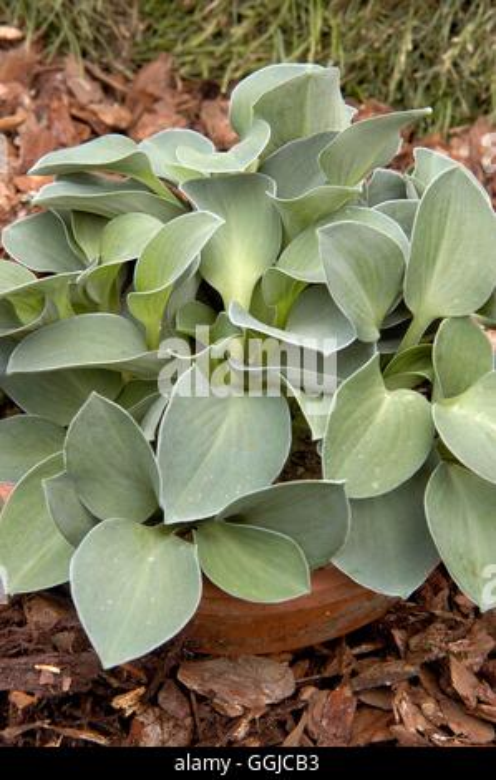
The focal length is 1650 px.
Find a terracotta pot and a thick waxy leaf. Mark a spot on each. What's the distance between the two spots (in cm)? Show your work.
Terracotta pot: at (284, 619), depth ≈ 91.9 cm
Thick waxy leaf: at (218, 448), depth ≈ 85.3 cm
Difference in the image plane ≈ 10.4 cm
Depth difference = 91.9 - 85.3 = 6.6 cm
Straight-line distance = √(difference in the image plane² + depth difference²) = √(10.4² + 6.6²) = 12.3 cm
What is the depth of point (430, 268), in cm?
90.0
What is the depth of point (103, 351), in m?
0.896
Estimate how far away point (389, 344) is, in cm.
94.5
